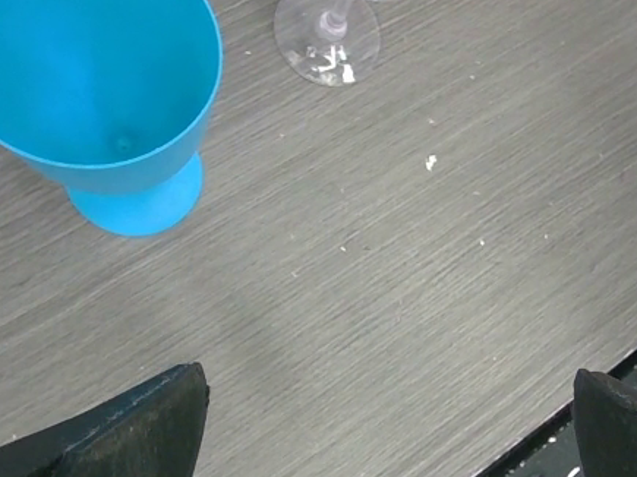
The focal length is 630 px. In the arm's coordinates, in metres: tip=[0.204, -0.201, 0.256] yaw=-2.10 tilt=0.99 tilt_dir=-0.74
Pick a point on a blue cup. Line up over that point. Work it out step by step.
Blue cup: at (76, 37)
Going straight down, the gripper lands at: (266, 361)
Offset right in the image ≈ -0.092 m
Offset up in the image ≈ 0.134 m
Image right, in the arm's axes = (cos(yaw), sin(yaw)) = (cos(-2.10), sin(-2.10)) = (-0.505, -0.863)
Image up, in the arm's axes = (-sin(yaw), cos(yaw)) = (0.863, -0.505)
Move = offset right × image right + offset up × image up = -0.092 × (-0.505, -0.863) + 0.134 × (0.863, -0.505) = (0.162, 0.012) m
Target = tip + move = (0.204, -0.201) + (0.162, 0.012) = (0.366, -0.189) m
Distance to move = √(0.162² + 0.012²) = 0.162 m
Lined up before moving (within 0.02 m)? 0.162 ≥ 0.02, so no
